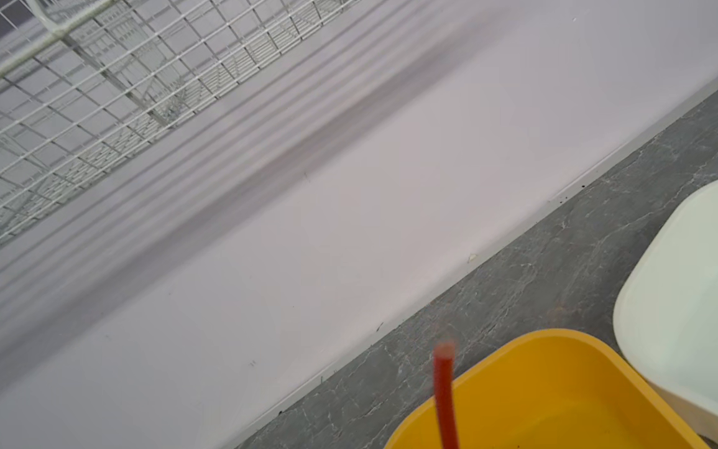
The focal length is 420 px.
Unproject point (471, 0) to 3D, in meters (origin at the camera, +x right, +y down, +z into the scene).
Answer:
(0.103, -0.186, 0.376)

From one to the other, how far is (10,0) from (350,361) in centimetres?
35.8

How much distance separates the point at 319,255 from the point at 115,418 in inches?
9.76

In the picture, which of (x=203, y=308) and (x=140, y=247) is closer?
(x=140, y=247)

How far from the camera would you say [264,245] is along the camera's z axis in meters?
0.427

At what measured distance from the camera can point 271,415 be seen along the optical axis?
457 millimetres

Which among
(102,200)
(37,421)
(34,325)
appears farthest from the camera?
(37,421)

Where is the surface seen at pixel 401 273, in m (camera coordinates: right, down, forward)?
(0.050, 0.051, 0.459)

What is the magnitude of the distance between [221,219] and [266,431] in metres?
0.203

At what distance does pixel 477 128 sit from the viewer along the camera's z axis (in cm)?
41.7

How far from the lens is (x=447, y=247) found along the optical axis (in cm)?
45.8

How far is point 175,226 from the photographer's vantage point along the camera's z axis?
0.409 m

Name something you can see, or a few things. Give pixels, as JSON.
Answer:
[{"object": "red-orange cable", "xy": [447, 405]}]

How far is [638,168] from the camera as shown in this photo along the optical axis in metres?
0.383

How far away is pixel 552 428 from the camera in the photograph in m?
0.253

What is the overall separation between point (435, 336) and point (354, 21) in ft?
0.881

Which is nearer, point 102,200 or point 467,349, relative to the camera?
point 467,349

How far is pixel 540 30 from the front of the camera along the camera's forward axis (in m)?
0.391
